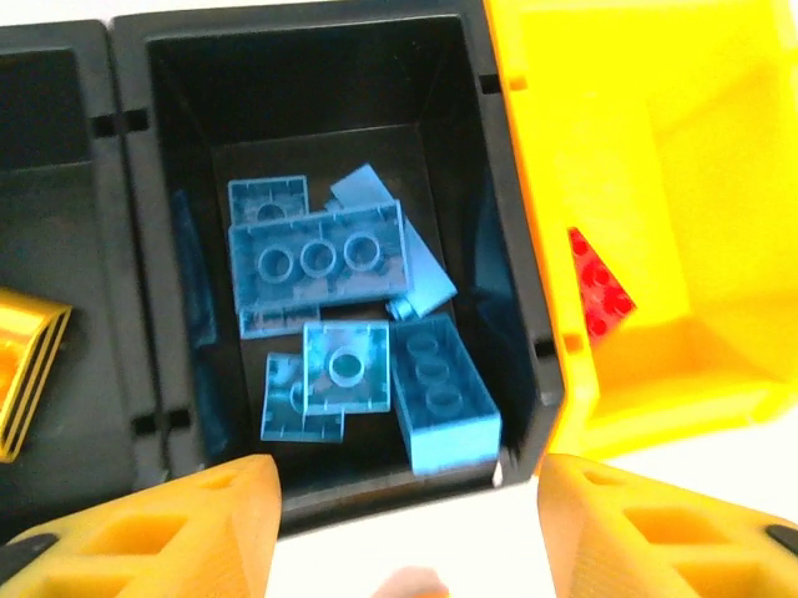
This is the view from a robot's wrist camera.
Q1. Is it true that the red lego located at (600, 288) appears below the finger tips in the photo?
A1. No.

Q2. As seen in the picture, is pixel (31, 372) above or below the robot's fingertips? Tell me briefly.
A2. In the picture, pixel (31, 372) is above the robot's fingertips.

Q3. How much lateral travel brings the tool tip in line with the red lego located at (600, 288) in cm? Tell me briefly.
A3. About 8.7 cm to the right.

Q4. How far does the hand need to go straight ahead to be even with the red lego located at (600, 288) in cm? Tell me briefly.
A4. 13.1 cm forward.

